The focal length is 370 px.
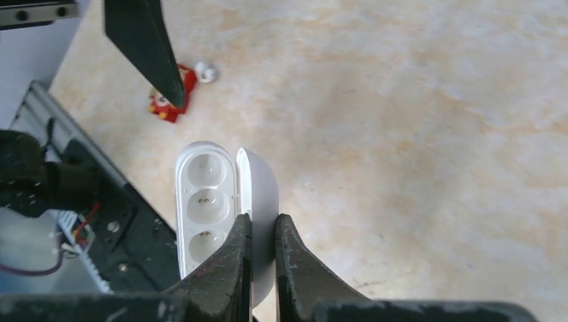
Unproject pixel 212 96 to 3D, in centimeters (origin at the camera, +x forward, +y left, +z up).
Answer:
(43.5, 8.4, 7.6)

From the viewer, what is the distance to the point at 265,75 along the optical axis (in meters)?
0.40

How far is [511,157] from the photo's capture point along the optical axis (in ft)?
0.89

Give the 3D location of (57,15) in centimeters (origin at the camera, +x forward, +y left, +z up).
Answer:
(20.6, 12.7, 8.2)

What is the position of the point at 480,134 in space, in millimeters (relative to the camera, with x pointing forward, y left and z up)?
(285, -150, 21)

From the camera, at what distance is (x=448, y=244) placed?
281mm

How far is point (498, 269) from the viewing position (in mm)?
262

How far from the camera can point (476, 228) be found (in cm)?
27.4

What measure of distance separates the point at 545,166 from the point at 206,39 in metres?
0.38

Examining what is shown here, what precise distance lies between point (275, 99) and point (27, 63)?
535 millimetres

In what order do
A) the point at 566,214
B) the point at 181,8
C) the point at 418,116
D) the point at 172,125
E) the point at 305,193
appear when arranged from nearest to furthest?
1. the point at 566,214
2. the point at 418,116
3. the point at 305,193
4. the point at 172,125
5. the point at 181,8

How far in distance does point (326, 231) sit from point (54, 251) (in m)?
0.42

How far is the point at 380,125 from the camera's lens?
1.070 feet

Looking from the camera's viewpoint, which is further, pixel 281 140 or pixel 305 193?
pixel 281 140

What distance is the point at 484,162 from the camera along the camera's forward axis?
0.917 feet

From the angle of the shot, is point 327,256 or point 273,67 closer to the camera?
point 327,256

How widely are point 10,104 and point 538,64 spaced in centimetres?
79.6

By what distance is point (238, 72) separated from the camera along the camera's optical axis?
0.42m

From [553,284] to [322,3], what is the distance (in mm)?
311

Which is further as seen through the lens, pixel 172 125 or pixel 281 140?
pixel 172 125

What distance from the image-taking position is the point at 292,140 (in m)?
0.37

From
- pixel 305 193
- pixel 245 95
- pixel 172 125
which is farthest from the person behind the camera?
pixel 172 125

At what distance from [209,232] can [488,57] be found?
0.858 feet
